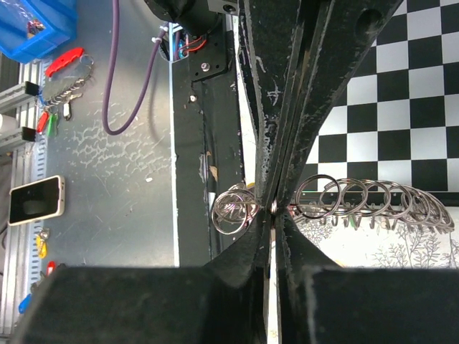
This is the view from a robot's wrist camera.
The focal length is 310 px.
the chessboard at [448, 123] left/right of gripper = Right.
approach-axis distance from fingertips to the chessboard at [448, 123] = 17.5 cm.
